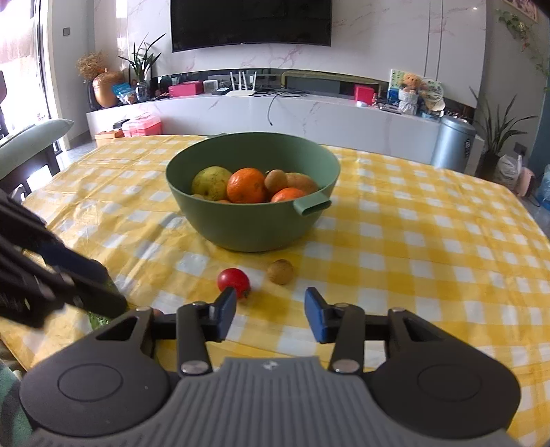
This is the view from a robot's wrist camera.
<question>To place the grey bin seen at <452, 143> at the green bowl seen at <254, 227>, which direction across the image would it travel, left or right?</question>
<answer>left</answer>
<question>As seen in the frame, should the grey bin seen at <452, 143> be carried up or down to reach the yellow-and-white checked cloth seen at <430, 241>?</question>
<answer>down</answer>
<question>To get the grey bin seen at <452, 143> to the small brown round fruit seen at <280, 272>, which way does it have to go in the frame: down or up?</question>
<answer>down</answer>
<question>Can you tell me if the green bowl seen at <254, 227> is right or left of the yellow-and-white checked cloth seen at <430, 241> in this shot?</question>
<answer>left</answer>
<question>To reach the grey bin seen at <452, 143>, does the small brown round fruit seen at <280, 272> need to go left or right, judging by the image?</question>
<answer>right</answer>
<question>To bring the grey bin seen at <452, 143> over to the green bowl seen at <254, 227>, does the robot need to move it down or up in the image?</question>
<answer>down</answer>
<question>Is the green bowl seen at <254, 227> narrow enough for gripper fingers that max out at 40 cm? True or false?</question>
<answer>true</answer>
